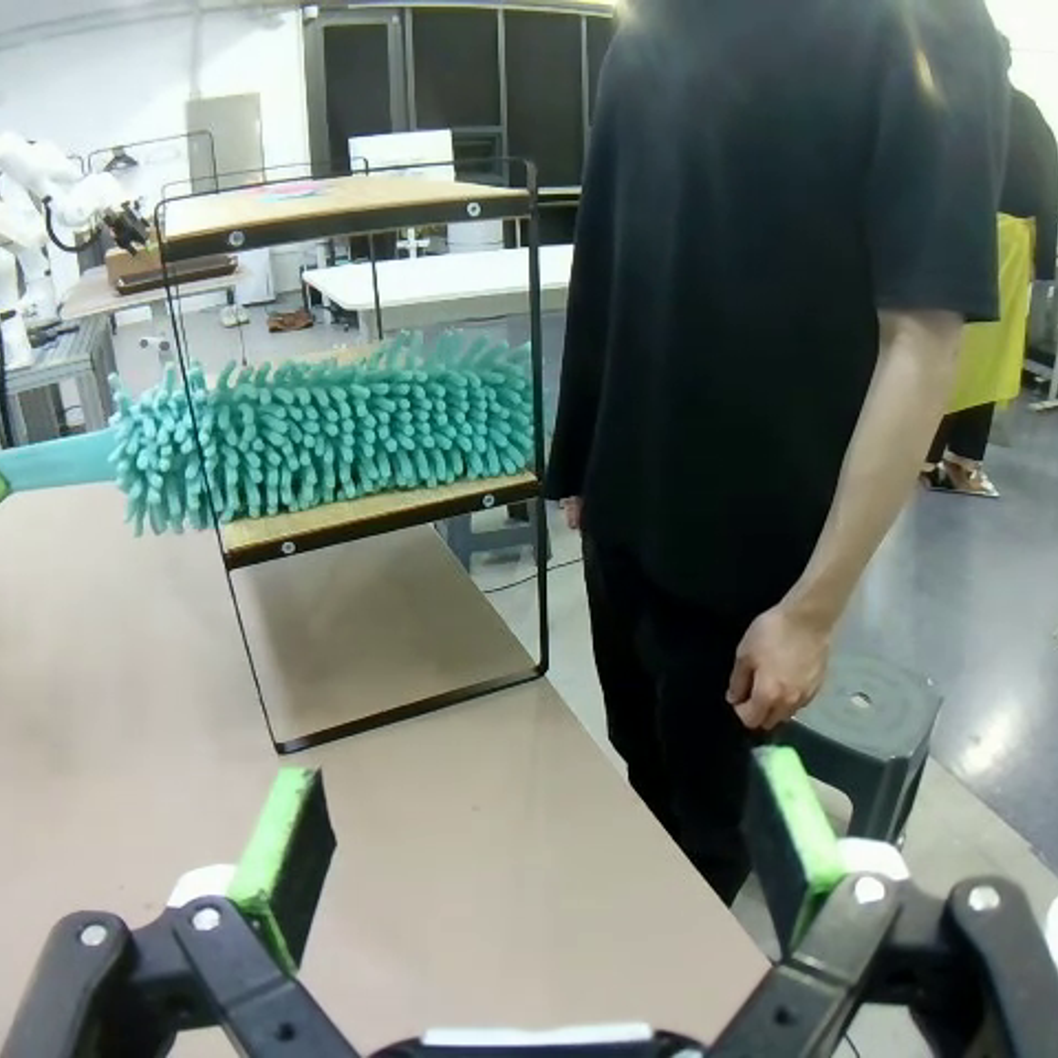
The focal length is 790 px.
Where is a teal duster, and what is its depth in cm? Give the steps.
Pixel: (333, 428)
Edges: (256, 368), (275, 515)
Size in pixels = √((275 − 256)² + (515 − 368)²) = 148 px
True size ≈ 9.4 cm
Depth = focal length × true size ÷ size in pixels = 790 × 9.4 ÷ 148 = 50.2 cm
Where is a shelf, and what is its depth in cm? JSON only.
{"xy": [382, 512], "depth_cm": 47.8}
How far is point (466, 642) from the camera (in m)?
0.631
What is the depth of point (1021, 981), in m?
0.069
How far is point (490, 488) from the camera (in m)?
0.497
